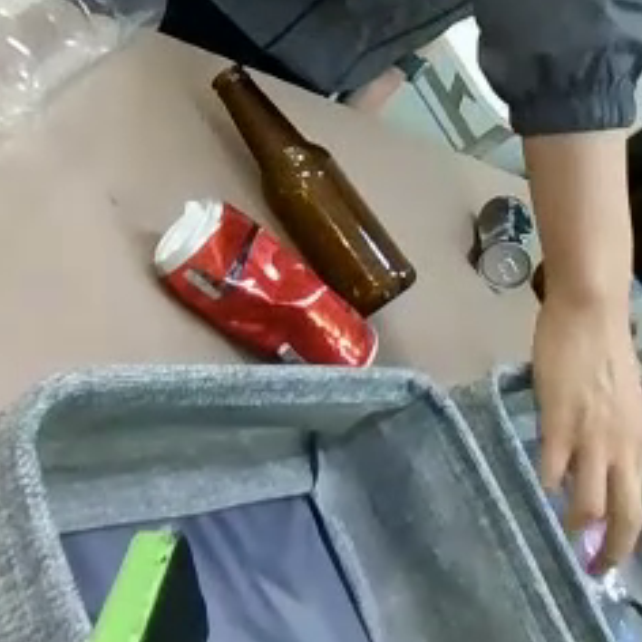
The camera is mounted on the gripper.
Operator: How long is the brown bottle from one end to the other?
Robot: 192 mm
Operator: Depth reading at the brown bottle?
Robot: 622 mm
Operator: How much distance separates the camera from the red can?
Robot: 498 mm
